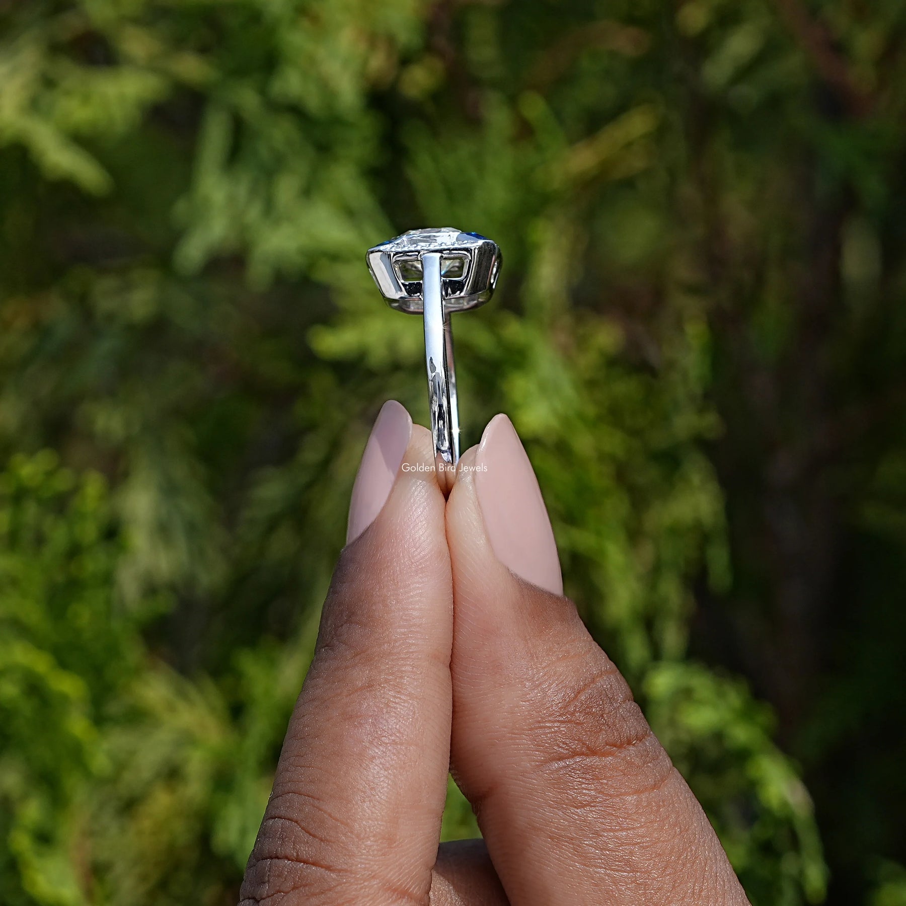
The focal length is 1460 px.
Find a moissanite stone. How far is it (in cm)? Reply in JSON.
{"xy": [455, 268], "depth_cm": 13.8}
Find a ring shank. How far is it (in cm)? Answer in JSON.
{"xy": [439, 368], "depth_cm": 13.4}
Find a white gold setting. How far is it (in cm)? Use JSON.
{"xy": [436, 297], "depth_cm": 13.4}
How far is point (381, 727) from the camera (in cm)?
12.8
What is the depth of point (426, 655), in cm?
13.1
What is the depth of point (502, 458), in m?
0.138
